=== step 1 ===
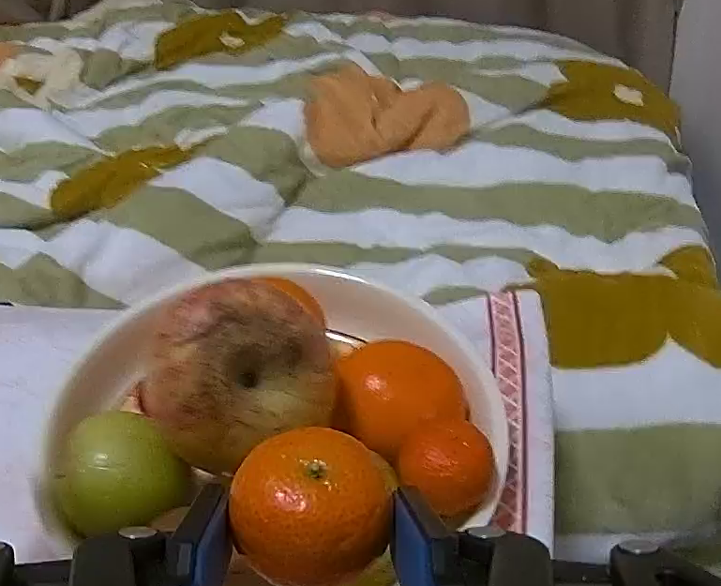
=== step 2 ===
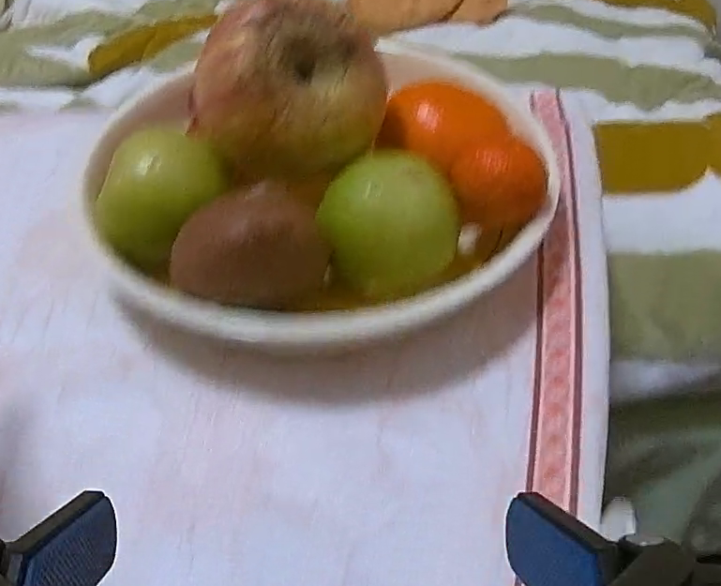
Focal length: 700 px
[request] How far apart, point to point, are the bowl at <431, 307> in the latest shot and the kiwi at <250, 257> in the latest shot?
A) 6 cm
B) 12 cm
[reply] A
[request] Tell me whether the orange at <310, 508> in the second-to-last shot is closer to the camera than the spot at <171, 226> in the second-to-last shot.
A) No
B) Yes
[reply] B
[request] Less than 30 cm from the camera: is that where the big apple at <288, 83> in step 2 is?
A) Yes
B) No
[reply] A
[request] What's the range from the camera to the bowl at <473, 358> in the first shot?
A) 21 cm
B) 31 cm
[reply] B
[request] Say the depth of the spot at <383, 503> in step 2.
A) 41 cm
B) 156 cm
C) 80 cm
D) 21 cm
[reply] D
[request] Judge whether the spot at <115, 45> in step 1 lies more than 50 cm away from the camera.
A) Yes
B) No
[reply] A
